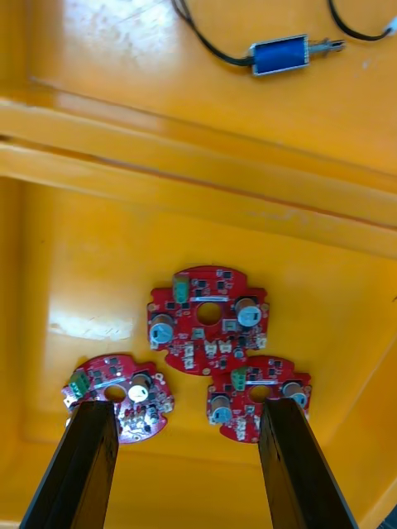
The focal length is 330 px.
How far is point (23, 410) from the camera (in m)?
0.290
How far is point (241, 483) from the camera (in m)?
0.321
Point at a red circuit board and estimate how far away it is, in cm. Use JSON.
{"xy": [132, 421], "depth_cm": 27.9}
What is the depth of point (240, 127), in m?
0.196
